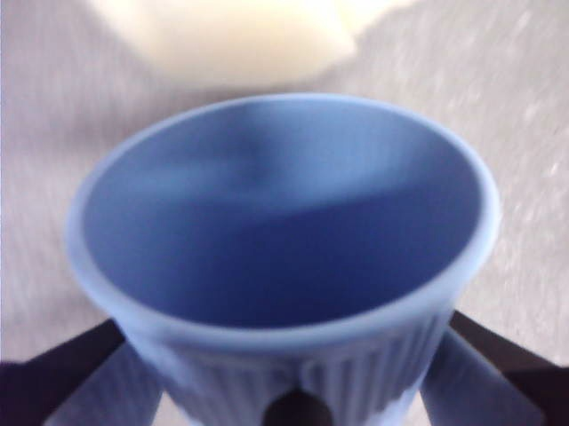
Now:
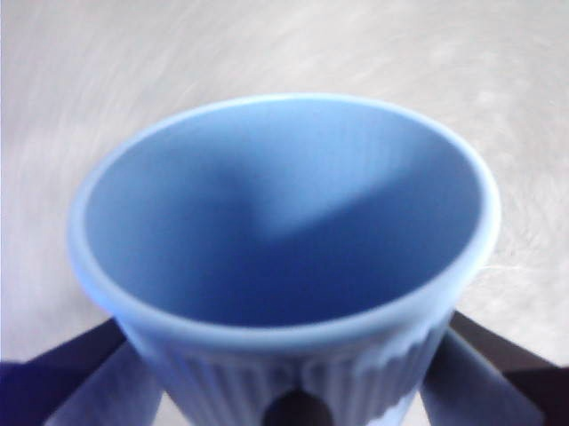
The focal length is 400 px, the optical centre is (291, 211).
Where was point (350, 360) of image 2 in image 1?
on the gripper
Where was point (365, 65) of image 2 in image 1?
[465, 92]
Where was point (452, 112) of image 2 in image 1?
[522, 173]
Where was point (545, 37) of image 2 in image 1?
out of view
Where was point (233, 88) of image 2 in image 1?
[335, 63]
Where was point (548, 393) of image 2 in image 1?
on the gripper
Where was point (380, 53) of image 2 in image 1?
[483, 86]
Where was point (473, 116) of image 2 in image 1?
[537, 185]
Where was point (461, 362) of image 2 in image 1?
on the gripper
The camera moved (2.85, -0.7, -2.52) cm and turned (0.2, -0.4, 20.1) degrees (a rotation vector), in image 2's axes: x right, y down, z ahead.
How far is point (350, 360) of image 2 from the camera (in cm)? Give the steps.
Same point in image 1: it moves with the camera, so can't triangulate
Estimated depth ≈ 5.6 cm
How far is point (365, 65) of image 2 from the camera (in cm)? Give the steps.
Same point in image 1: (465, 92)
Lens distortion: small
With the camera's turn undone = (465, 92) rotated by (-0.2, 0.4, -20.1) degrees = (417, 40)
Parallax in x = 417 - 365 = 52 px
Pixels from centre = 417 - 291 = 126 px
Depth = (focal length × move right - pixels from centre × move ahead) / parallax = (400 × 2.85 - 126 × (-2.52)) / 52 = (1140 - (-317.52)) / 52 = 1457.52 / 52 = 28.0 cm
